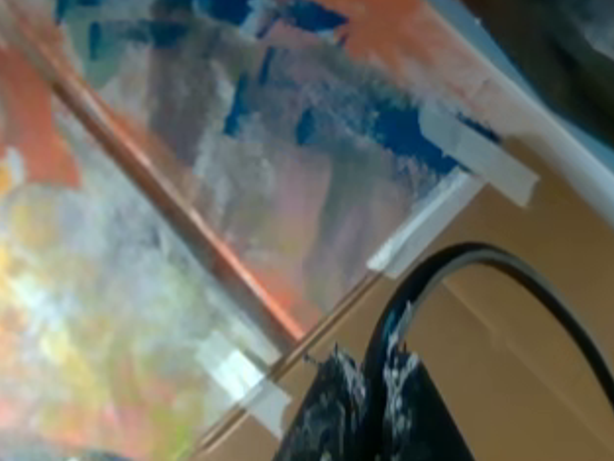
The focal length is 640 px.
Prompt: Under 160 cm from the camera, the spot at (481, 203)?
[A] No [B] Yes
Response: B

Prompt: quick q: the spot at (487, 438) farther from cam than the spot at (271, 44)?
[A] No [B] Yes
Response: A

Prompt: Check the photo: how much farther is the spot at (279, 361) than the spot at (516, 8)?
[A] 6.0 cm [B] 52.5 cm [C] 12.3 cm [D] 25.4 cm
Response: C

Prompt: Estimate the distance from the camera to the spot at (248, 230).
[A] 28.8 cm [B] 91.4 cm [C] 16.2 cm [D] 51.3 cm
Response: B

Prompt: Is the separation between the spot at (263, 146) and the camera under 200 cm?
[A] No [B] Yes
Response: B

